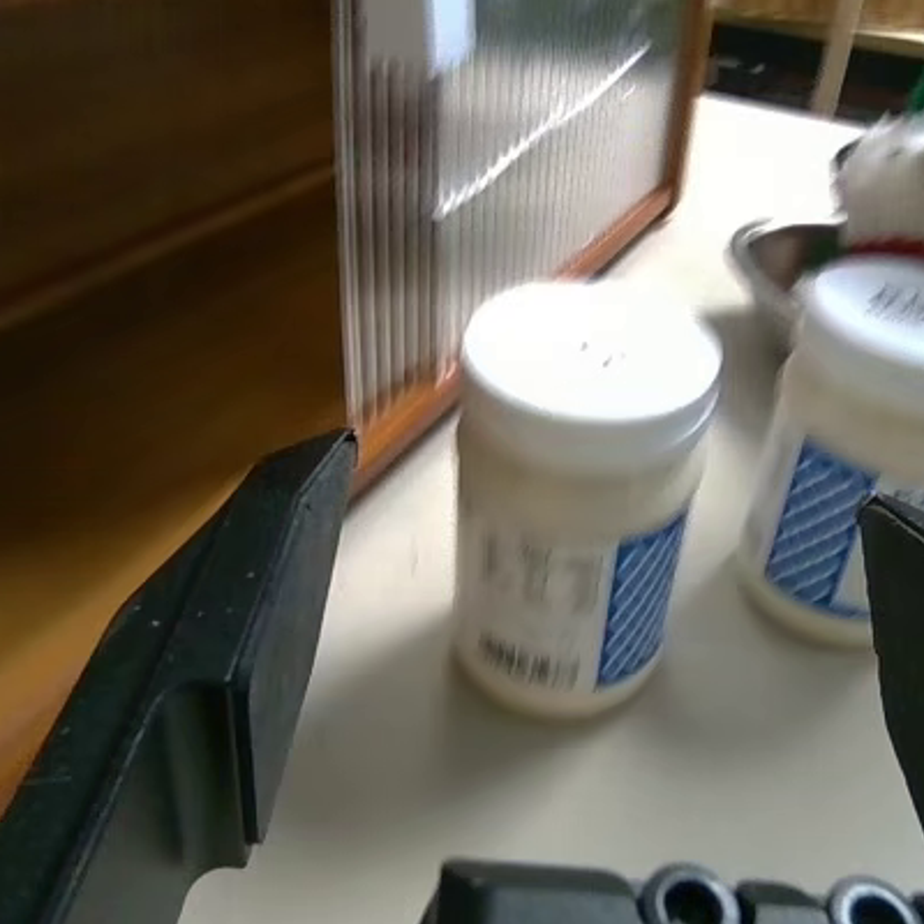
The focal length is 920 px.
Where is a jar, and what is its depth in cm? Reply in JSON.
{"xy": [590, 379], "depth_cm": 19.5}
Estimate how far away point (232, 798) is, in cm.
7.2
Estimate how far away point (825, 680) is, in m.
0.25
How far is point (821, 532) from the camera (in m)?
0.25
